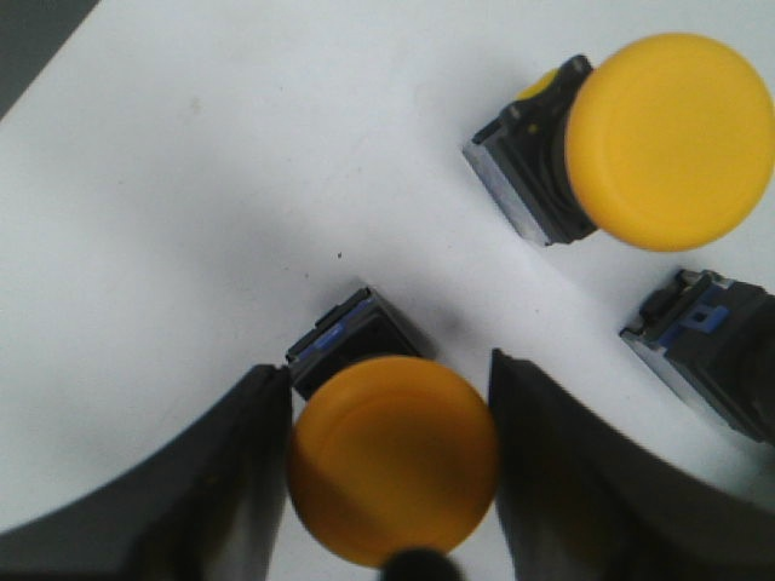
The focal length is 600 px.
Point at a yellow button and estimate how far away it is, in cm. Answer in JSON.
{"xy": [671, 133], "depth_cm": 10.4}
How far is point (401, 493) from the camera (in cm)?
10.5
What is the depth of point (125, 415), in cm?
17.3
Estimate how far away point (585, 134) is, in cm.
10.4
